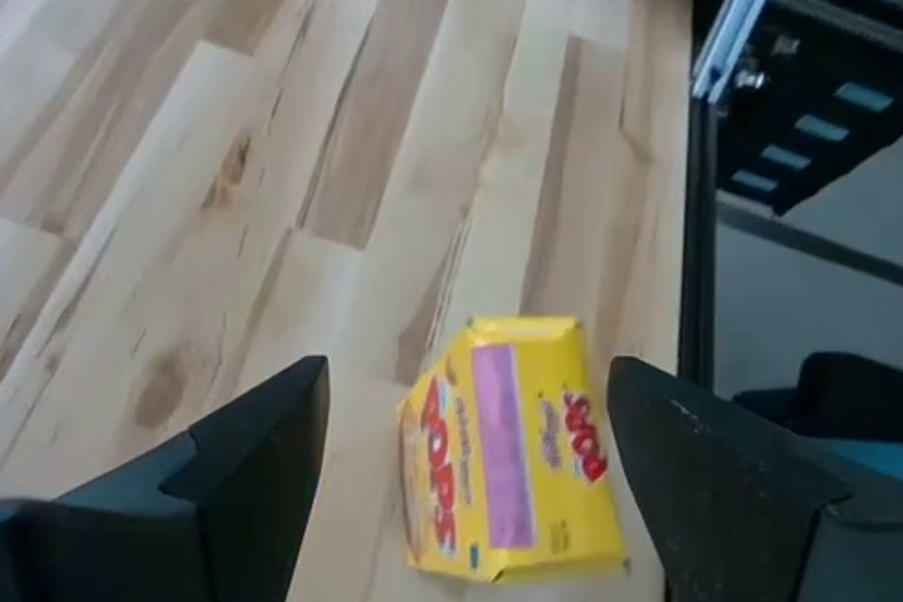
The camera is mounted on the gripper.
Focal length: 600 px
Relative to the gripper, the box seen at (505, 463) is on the right.
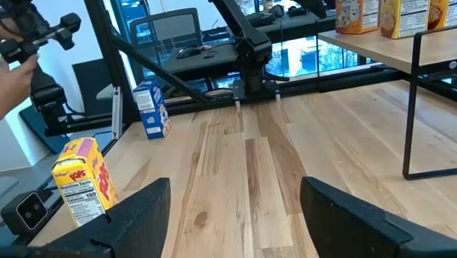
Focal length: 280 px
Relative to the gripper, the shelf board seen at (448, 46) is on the right.
